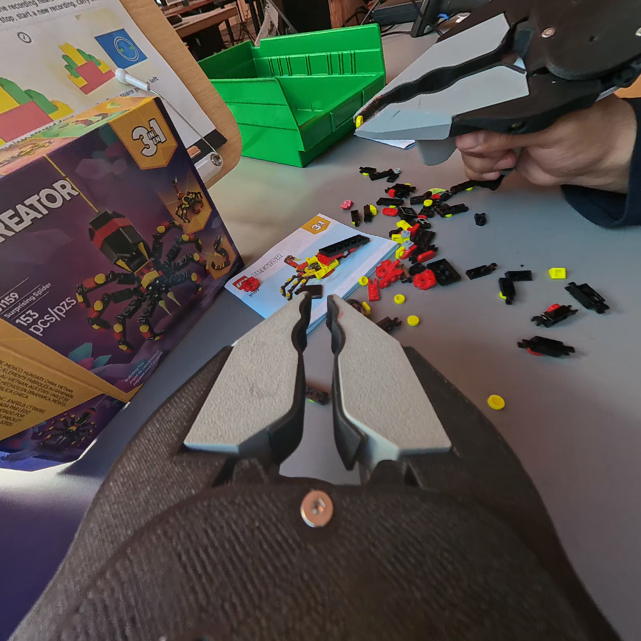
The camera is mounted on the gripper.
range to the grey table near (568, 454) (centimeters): 14
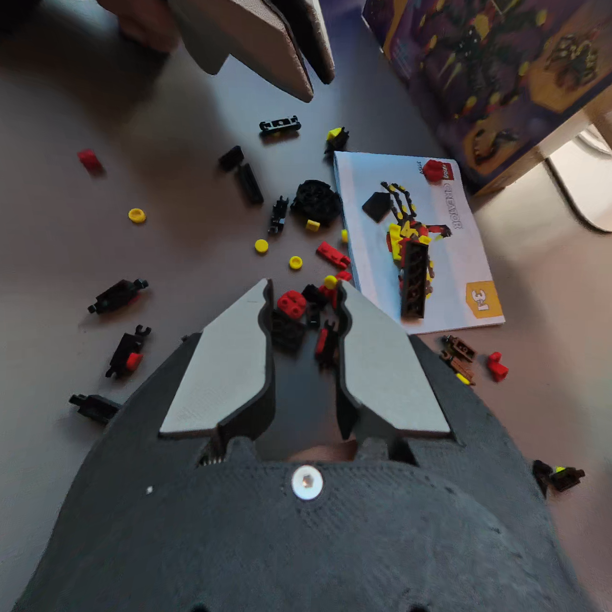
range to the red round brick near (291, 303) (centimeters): 15
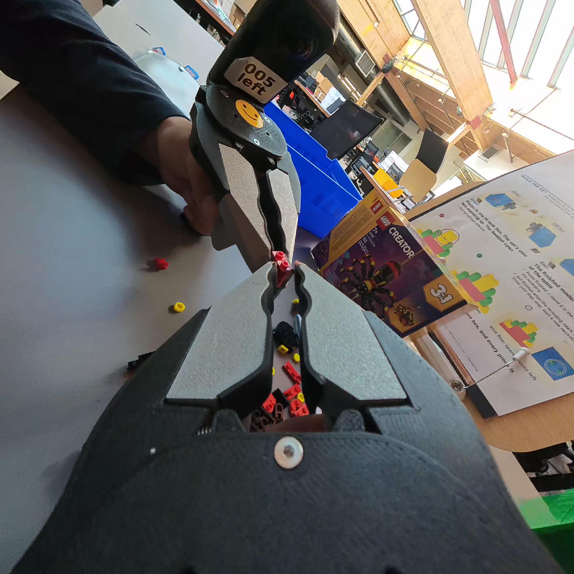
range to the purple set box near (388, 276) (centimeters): 31
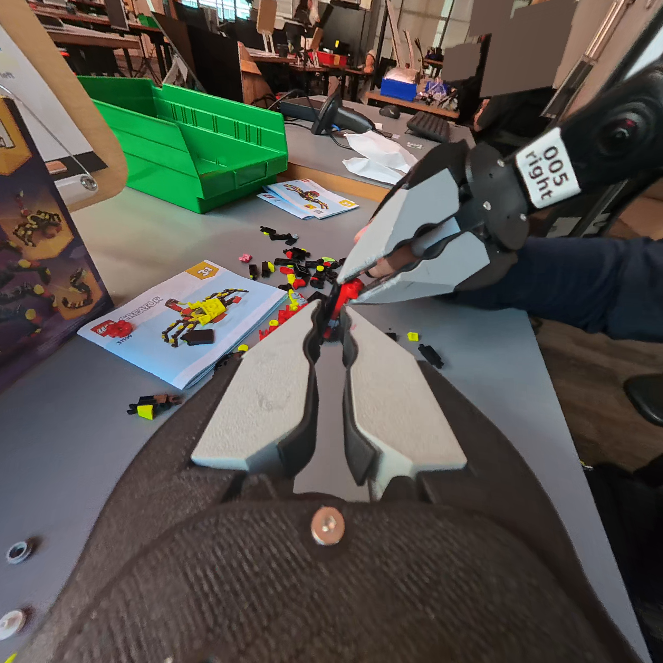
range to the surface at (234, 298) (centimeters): 27
